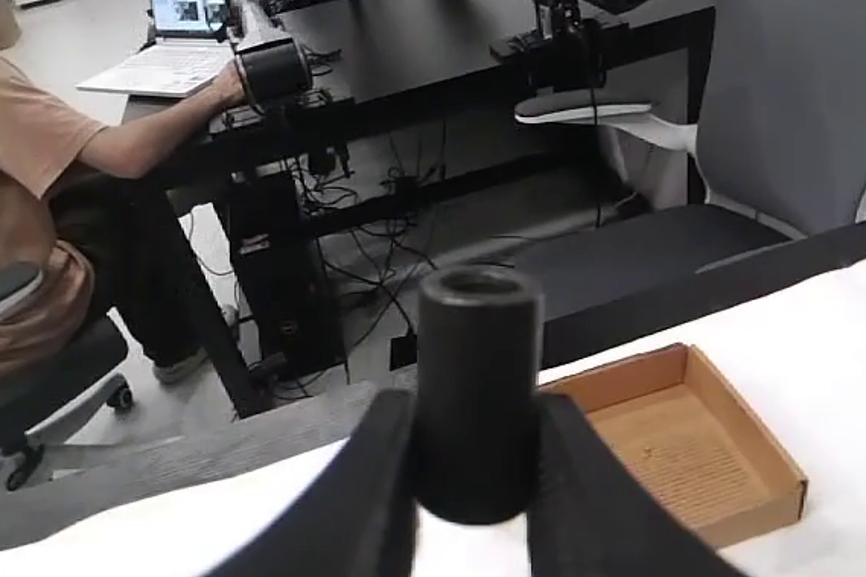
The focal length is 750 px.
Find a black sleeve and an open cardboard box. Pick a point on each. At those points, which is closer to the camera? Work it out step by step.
Black sleeve: pixel (477, 370), depth ≈ 10.2 cm
Open cardboard box: pixel (754, 445), depth ≈ 54.4 cm
Comparison: 10.2 < 54.4
Closer to the camera: black sleeve
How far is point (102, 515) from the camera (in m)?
0.62
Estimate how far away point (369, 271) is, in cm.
218.1
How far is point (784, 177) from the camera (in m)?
1.16
